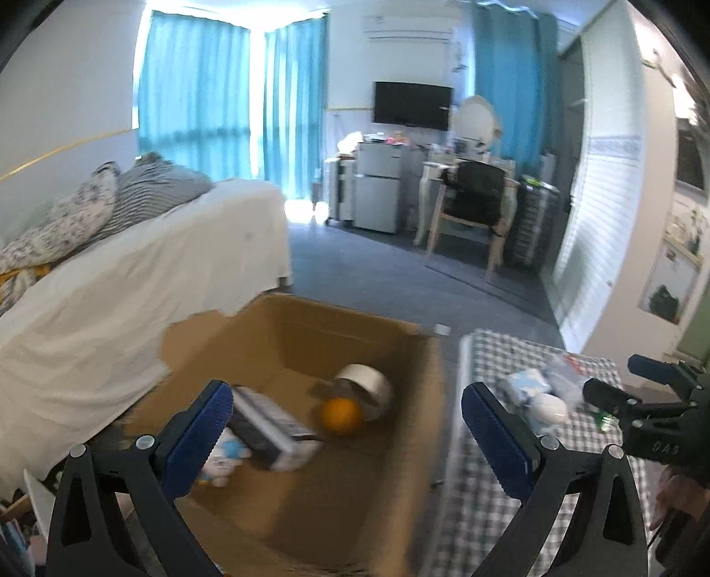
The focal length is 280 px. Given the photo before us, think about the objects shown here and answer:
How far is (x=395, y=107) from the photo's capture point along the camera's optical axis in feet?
7.115

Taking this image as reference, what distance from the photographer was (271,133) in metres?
2.886

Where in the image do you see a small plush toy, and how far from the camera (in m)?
(223, 460), 0.262 m

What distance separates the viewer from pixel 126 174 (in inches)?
36.80

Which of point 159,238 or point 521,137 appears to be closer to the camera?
point 159,238

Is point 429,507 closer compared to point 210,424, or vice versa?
point 210,424

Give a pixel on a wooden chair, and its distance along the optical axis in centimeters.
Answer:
(471,211), 159.4 centimeters

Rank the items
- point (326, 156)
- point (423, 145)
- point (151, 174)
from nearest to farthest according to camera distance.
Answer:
point (151, 174), point (423, 145), point (326, 156)

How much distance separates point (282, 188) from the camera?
125.54 inches

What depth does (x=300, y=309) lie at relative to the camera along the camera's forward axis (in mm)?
378

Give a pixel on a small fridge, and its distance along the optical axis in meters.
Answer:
(380,193), 2.311 meters

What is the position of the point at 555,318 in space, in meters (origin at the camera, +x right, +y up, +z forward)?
(1.301, -0.174, 1.464)

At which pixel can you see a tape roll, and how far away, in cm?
(364, 385), 33.4 cm

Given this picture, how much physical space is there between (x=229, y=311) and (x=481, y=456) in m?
1.161

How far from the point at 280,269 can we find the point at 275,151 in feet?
7.332

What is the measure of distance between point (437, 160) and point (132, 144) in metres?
2.590

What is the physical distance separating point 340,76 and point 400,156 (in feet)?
3.937

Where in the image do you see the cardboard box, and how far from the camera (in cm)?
(415, 428), 21.2 cm

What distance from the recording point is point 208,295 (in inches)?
40.64

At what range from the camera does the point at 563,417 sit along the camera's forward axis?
281 millimetres

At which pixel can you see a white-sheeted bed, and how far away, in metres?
(130, 302), 0.691 metres

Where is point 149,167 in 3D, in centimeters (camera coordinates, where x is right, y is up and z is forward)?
(-105.1, 64.6, 105.5)

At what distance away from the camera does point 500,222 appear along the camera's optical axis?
62.42 inches
